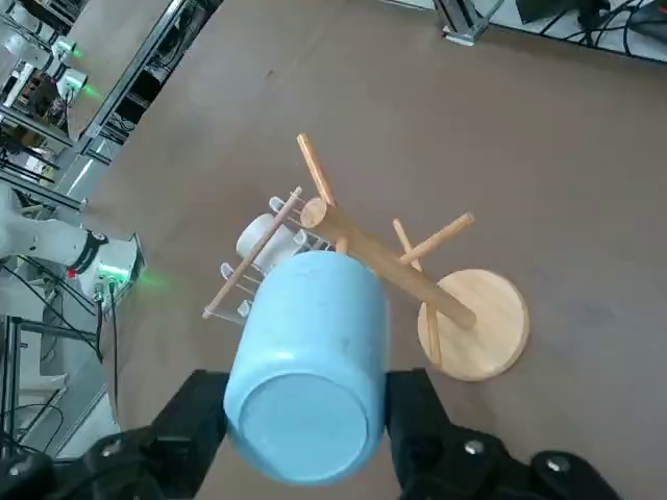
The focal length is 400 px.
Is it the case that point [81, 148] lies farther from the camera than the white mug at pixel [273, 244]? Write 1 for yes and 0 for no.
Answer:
1
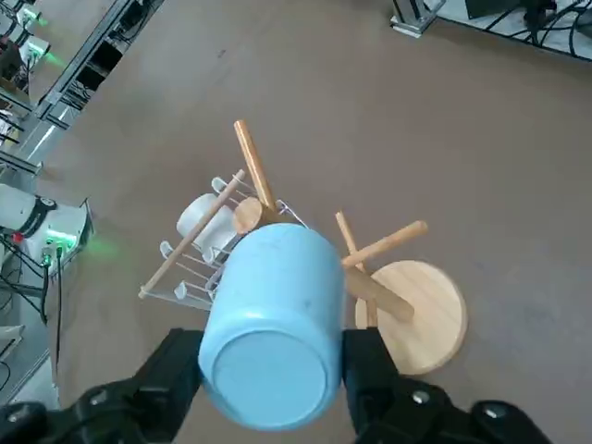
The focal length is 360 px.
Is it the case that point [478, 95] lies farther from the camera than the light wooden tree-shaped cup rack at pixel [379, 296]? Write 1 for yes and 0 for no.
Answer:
1
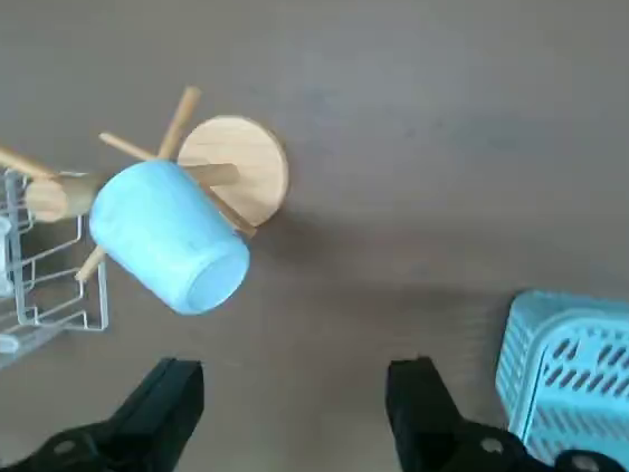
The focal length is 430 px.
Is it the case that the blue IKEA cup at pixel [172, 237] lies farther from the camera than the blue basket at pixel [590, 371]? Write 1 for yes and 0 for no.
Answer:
0
